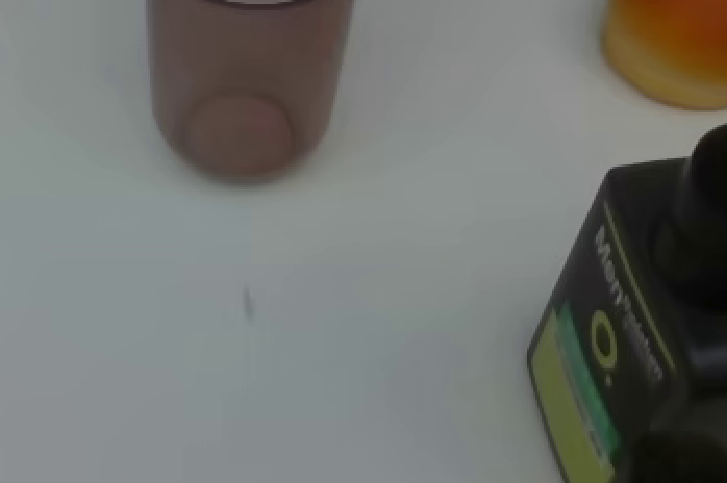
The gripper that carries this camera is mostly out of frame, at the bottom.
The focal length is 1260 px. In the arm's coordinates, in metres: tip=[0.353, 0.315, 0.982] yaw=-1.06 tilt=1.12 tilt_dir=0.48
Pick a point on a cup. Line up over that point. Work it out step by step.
Cup: pixel (251, 15)
Going straight down, the gripper lands: below the picture
Offset right in the picture ≈ 0.021 m
Offset up in the picture ≈ 0.206 m
Picture right, in the arm's axes = (cos(yaw), sin(yaw)) = (cos(-1.06), sin(-1.06)) = (0.489, -0.872)
Picture up, in the arm's axes = (-sin(yaw), cos(yaw)) = (0.872, 0.489)
Move = offset right × picture right + offset up × picture up = 0.021 × (0.489, -0.872) + 0.206 × (0.872, 0.489) = (0.190, 0.082) m
New position = tip + move = (0.353, 0.315) + (0.190, 0.082) = (0.543, 0.397) m
Distance to move = √(0.190² + 0.082²) = 0.207 m
Lined up to begin with (within 0.02 m)? 0.207 ≥ 0.02, so no
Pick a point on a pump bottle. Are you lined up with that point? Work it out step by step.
Pump bottle: pixel (684, 321)
Going straight down, the gripper lands: below the picture
Offset right in the picture ≈ 0.113 m
Offset up in the picture ≈ 0.099 m
Picture right, in the arm's axes = (cos(yaw), sin(yaw)) = (cos(-1.06), sin(-1.06)) = (0.489, -0.872)
Picture up, in the arm's axes = (-sin(yaw), cos(yaw)) = (0.872, 0.489)
Move = offset right × picture right + offset up × picture up = 0.113 × (0.489, -0.872) + 0.099 × (0.872, 0.489) = (0.142, -0.050) m
New position = tip + move = (0.353, 0.315) + (0.142, -0.050) = (0.495, 0.265) m
Distance to move = √(0.142² + (-0.050)²) = 0.151 m
Lined up (within 0.02 m)? 0.151 ≥ 0.02, so no
